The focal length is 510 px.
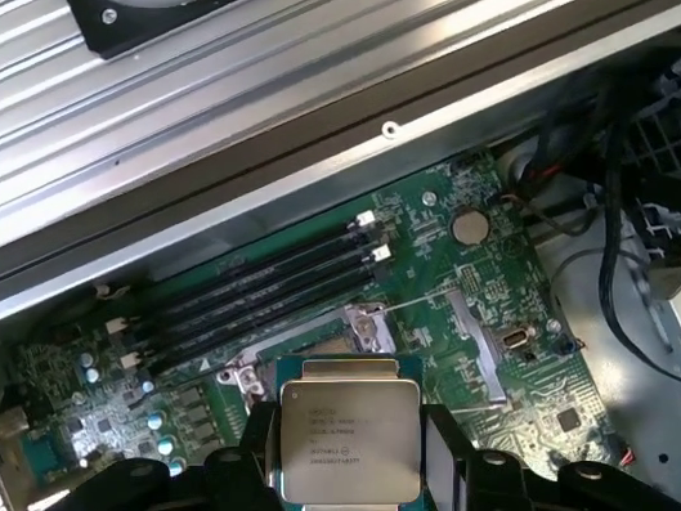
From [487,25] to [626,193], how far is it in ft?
0.44

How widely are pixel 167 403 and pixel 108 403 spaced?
0.114 feet

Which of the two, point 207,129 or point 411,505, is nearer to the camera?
point 411,505

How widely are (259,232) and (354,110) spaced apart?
146 millimetres

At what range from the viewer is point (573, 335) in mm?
291

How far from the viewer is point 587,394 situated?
294 millimetres

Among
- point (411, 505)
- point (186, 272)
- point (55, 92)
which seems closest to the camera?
point (411, 505)

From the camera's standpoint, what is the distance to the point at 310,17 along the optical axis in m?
0.32

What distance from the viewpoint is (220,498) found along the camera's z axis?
0.290 ft

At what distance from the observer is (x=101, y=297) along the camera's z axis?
0.851ft

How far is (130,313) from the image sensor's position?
28.3cm

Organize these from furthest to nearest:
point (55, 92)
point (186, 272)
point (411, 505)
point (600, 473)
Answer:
point (55, 92) > point (186, 272) > point (411, 505) > point (600, 473)

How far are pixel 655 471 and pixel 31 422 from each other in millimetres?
360

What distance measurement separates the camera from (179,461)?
27.9cm

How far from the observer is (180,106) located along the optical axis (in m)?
0.32

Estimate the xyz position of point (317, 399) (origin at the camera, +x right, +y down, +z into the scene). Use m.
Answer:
(-0.007, 0.041, 0.144)

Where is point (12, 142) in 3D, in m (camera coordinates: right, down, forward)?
(-0.210, -0.073, 0.311)

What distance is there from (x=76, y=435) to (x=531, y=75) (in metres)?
0.29

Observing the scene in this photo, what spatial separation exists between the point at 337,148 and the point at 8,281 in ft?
0.33

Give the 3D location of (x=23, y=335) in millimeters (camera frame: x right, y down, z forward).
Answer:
(-163, 41, 250)

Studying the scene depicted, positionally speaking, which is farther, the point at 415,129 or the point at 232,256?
the point at 232,256

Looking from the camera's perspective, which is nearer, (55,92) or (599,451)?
(599,451)

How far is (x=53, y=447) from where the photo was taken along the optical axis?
277mm
